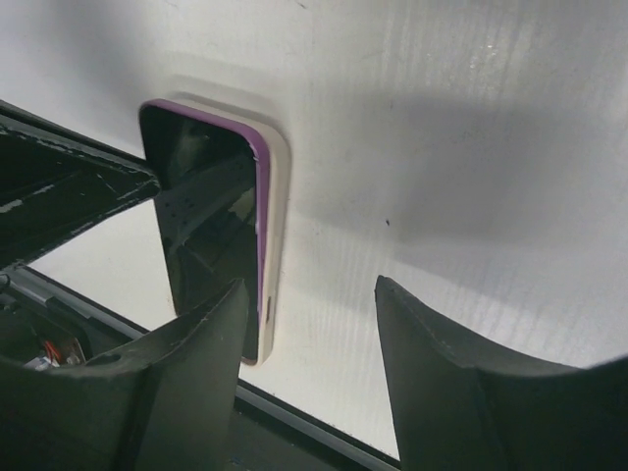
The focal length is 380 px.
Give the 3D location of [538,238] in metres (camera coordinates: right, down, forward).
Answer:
(0.077, -0.001, 0.131)

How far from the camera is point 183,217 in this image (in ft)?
0.648

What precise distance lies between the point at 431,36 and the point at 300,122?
59 millimetres

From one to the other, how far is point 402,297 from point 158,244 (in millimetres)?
185

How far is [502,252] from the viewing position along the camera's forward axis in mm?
139

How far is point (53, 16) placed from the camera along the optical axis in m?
0.208

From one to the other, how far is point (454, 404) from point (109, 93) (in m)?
0.229

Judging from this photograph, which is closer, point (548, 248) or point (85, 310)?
point (548, 248)

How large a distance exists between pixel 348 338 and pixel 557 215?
112 mm

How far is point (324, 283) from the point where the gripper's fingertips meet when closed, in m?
0.041

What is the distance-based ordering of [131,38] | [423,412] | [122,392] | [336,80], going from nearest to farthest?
[122,392], [423,412], [336,80], [131,38]

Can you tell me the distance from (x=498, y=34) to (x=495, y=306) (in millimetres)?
96

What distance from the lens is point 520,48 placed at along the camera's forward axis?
112mm

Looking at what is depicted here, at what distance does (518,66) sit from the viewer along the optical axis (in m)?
0.114

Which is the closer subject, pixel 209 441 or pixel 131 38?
pixel 209 441

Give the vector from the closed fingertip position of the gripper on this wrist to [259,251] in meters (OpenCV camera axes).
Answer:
(-0.025, -0.012, 0.032)

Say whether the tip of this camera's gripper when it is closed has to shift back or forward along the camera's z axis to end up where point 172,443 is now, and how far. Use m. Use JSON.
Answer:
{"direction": "back", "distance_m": 0.077}

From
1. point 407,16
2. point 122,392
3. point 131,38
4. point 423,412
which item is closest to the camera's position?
point 122,392

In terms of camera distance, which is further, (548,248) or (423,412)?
(548,248)

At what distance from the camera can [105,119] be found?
0.223m

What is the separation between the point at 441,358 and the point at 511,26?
9.9 centimetres

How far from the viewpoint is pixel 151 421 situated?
6.2 cm

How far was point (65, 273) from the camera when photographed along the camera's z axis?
1.133 feet

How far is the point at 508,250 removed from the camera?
0.138 meters

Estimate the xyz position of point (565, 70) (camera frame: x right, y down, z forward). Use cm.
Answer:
(7.2, -4.9, 10.9)

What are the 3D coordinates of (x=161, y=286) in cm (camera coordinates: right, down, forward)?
(-10.8, 3.2, 26.8)

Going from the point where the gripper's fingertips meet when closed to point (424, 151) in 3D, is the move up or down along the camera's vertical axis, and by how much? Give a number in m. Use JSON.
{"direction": "up", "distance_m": 0.050}
